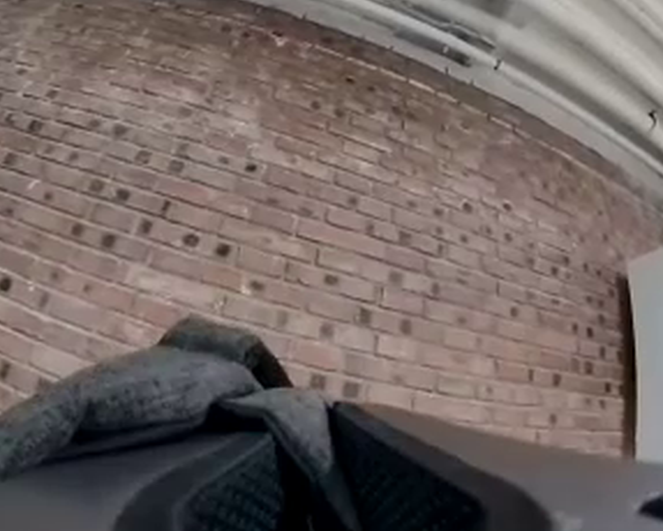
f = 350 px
Prompt: What's the camera's distance to the surface at (435, 391)? Measure in centimeters.
Response: The camera is separated from the surface at (435, 391) by 83.0 centimetres.

Prompt: What distance separates the surface at (391, 363) from the camera? Measure in centimeters.
Response: The distance between the lens and the surface at (391, 363) is 82.2 centimetres.

Prompt: From this vantage point, how far off is the surface at (520, 10)? Measure in centimeters.
Response: The photo places the surface at (520, 10) at a depth of 97.7 centimetres.

Prompt: Which is nearest the camera out of the surface at (597, 206) and the surface at (366, 86)?
Response: Between the surface at (597, 206) and the surface at (366, 86), the one more in the foreground is the surface at (366, 86).

